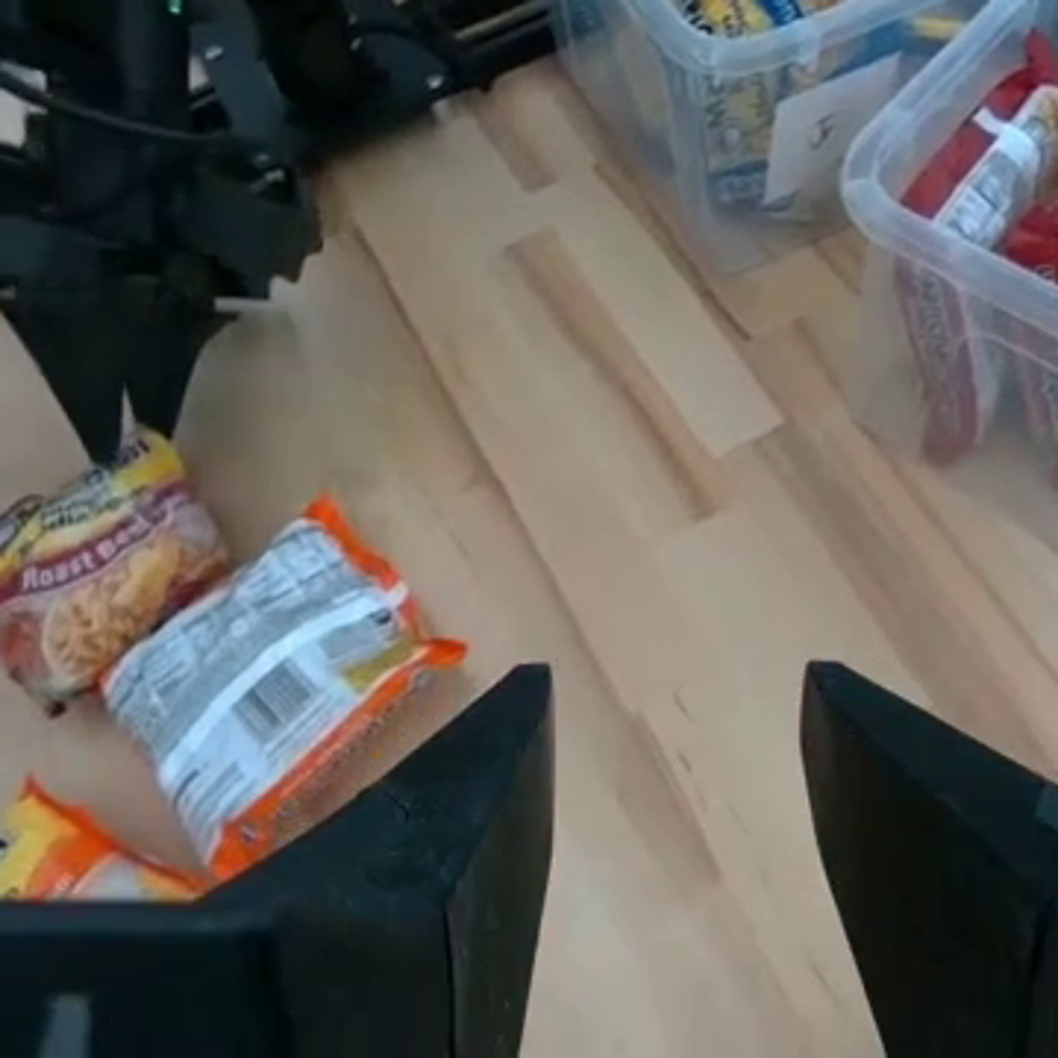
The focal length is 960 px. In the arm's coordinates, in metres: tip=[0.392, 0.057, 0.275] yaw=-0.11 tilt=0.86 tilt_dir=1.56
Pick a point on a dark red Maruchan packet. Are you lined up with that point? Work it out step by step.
Dark red Maruchan packet: pixel (994, 171)
Spot straight below the gripper: (720, 946)
Offset right in the image ≈ 0.122 m
Offset up in the image ≈ 0.262 m
Image right, in the arm's axes = (cos(yaw), sin(yaw)) = (cos(-0.11), sin(-0.11)) = (0.994, -0.110)
Image up, in the arm's axes = (-sin(yaw), cos(yaw)) = (0.110, 0.994)
Move = offset right × image right + offset up × image up = 0.122 × (0.994, -0.110) + 0.262 × (0.110, 0.994) = (0.150, 0.247) m
Goal = tip + move = (0.392, 0.057) + (0.150, 0.247) = (0.542, 0.304) m
Length of the move = √(0.150² + 0.247²) = 0.289 m
Lined up (within 0.02 m)? 0.289 ≥ 0.02, so no
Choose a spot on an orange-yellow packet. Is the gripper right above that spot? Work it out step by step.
Orange-yellow packet: pixel (54, 856)
Spot straight below the gripper: (720, 946)
Offset right in the image ≈ -0.248 m
Offset up in the image ≈ 0.028 m
Image right, in the arm's axes = (cos(yaw), sin(yaw)) = (cos(-0.11), sin(-0.11)) = (0.994, -0.110)
Image up, in the arm's axes = (-sin(yaw), cos(yaw)) = (0.110, 0.994)
Move = offset right × image right + offset up × image up = -0.248 × (0.994, -0.110) + 0.028 × (0.110, 0.994) = (-0.243, 0.055) m
Goal = tip + move = (0.392, 0.057) + (-0.243, 0.055) = (0.149, 0.112) m
Length of the move = √((-0.243)² + 0.055²) = 0.249 m
Lined up (within 0.02 m)? 0.249 ≥ 0.02, so no
